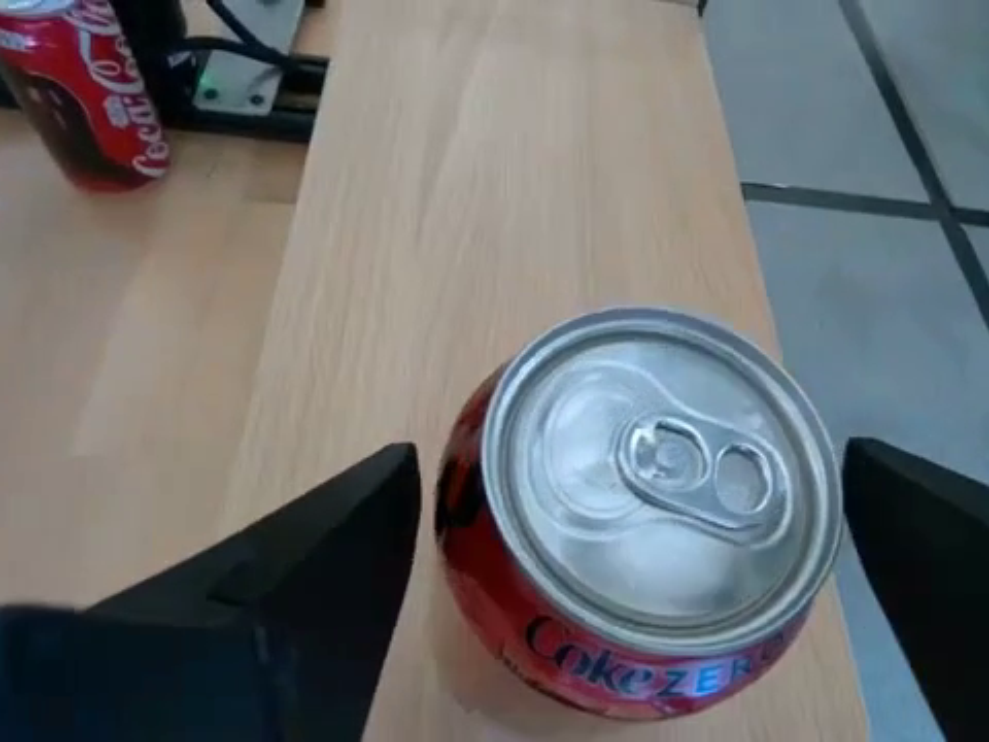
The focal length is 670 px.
**The gripper should point straight at the red canned beverage seen at (x=54, y=40). How far must it move in each in-plane direction?**
I'd say 27 centimeters to the left and 9 centimeters up.

**For this image, determine the depth of the red canned beverage seen at (x=54, y=40).**
34 centimeters, roughly.

